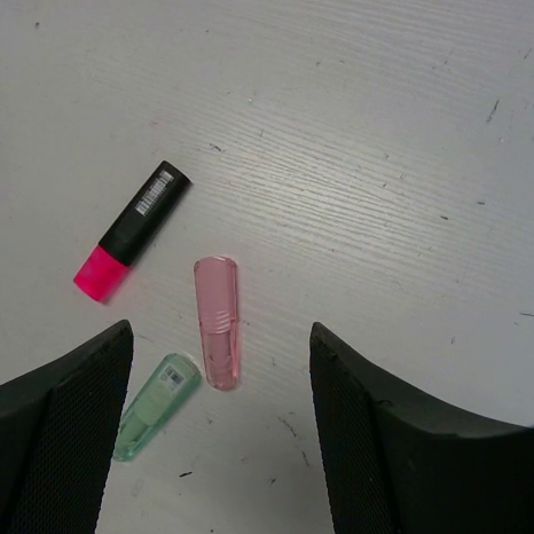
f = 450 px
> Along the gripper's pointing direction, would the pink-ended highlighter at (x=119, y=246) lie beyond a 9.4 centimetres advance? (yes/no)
Yes
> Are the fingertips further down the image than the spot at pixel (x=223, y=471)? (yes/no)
No
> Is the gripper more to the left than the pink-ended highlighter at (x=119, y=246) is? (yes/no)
No
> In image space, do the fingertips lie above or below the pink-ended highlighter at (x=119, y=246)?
Below
